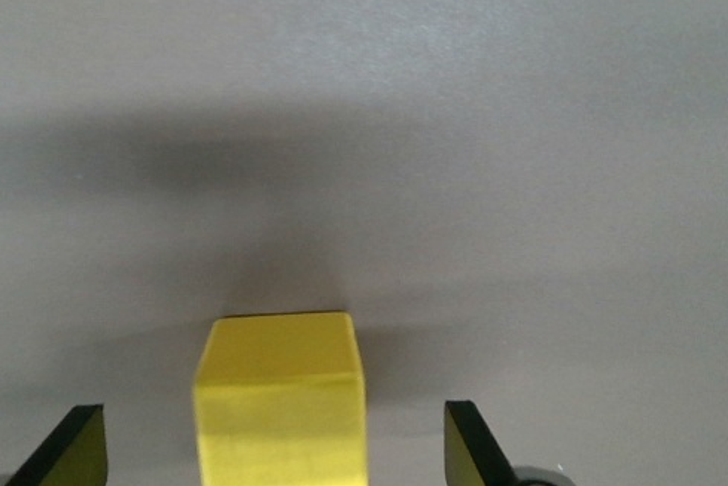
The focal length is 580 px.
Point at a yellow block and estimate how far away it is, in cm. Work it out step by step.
Position in the image: (277, 386)
Opposite edges: (197, 425), (363, 416)
Size in the image = sqrt((363 - 197)^2 + (425 - 416)^2) = 166 px
Actual size: about 5.0 cm
Distance = focal length * actual size / size in the image = 580 * 5.0 / 166 = 17.5 cm
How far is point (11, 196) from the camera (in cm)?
20.0
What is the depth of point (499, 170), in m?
0.201
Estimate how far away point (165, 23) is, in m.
0.189
